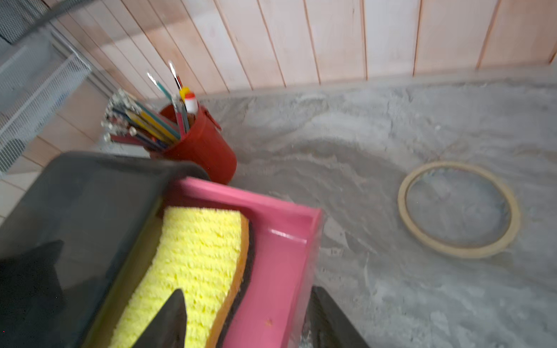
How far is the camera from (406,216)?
269mm

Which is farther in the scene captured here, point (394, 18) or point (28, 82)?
point (28, 82)

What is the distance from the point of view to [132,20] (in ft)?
1.517

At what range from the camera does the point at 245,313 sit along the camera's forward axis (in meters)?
0.152

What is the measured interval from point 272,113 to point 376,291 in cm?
30.5

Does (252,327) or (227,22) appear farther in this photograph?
(227,22)

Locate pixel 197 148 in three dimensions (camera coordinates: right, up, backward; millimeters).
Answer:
(-112, 33, -311)

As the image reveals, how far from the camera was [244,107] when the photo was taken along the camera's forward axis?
480 mm

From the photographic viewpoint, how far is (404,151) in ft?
1.039

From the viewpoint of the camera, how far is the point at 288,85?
1.570ft

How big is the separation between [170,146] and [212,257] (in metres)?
0.194

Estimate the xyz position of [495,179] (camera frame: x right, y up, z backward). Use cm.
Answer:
(21.2, -0.5, -26.4)

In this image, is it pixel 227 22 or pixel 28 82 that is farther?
pixel 28 82

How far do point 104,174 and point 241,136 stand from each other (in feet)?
0.892

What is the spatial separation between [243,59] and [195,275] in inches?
16.48

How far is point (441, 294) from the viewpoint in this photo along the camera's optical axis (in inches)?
9.33

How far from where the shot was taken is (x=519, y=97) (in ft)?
0.994

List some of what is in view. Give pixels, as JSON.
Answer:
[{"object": "tape ring", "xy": [457, 209]}]
